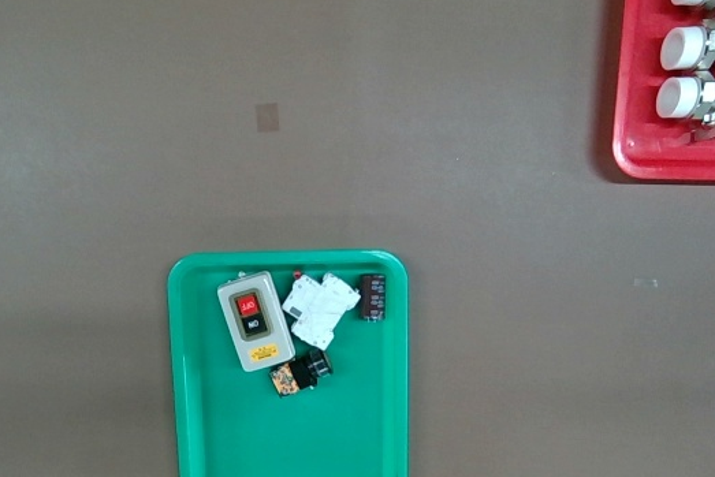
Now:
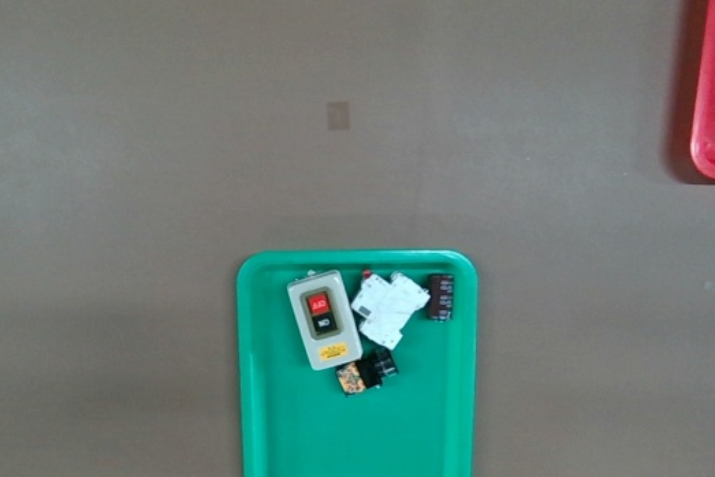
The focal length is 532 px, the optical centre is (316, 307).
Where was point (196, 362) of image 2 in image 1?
[130, 366]
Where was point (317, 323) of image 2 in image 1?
[247, 324]
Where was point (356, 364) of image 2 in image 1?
[289, 365]
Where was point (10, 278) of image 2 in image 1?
out of view
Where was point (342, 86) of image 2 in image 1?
[270, 88]
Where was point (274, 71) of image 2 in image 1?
[201, 73]
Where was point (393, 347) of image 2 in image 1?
[325, 348]
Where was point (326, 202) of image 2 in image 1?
[256, 204]
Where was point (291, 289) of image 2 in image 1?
[221, 290]
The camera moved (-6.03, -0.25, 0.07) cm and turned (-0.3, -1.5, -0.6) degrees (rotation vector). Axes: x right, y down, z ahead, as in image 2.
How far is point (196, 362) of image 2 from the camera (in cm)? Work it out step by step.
In image 1: (130, 366)
Lens distortion: small
Without the rotation = (130, 366) rotated by (0.3, 1.5, 0.6) degrees = (145, 361)
Disparity in x = 145 - 196 = -51 px
Pixels from centre = 145 - 316 = -171 px
Depth = (focal length · move right - pixels from centre · move ahead) / disparity = (532 · (-6.03) - (-171) · 0.07) / (-51) = (-3207.96 - (-11.97)) / (-51) = -3195.99 / (-51) = 62.7 cm
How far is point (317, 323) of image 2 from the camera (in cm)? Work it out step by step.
In image 1: (247, 324)
Lens distortion: small
Without the rotation = (247, 324) rotated by (0.3, 1.5, 0.6) degrees = (261, 321)
Disparity in x = 261 - 317 = -56 px
Pixels from centre = 261 - 316 = -55 px
Depth = (focal length · move right - pixels from centre · move ahead) / disparity = (532 · (-6.03) - (-55) · 0.07) / (-56) = (-3207.96 - (-3.85)) / (-56) = -3204.11 / (-56) = 57.2 cm
